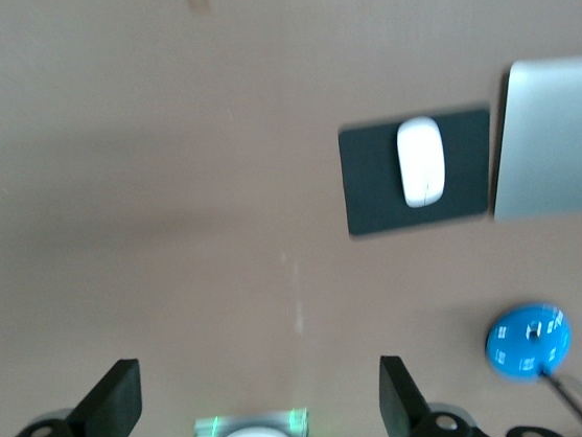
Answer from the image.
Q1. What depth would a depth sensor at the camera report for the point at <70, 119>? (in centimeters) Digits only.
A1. 49.4

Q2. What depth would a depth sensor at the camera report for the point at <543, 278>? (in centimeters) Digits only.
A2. 64.7

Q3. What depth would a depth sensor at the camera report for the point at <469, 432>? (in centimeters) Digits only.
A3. 10.1

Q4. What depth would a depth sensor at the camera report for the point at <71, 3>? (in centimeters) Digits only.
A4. 44.8

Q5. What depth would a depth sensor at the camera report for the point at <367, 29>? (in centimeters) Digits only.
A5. 48.8

